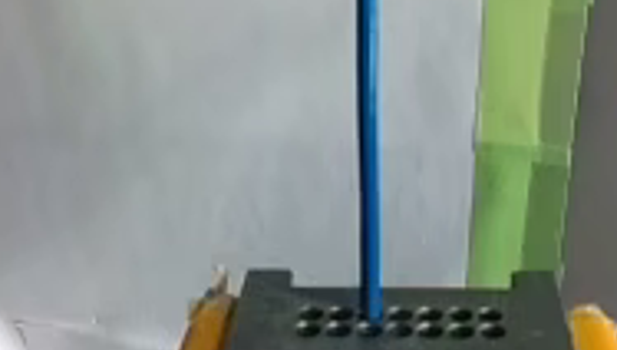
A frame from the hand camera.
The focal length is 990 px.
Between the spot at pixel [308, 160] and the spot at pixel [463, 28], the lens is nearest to the spot at pixel [463, 28].
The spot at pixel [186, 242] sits 20.3 in from the camera.
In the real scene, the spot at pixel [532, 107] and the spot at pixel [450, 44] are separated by 1.7 in, point to point.
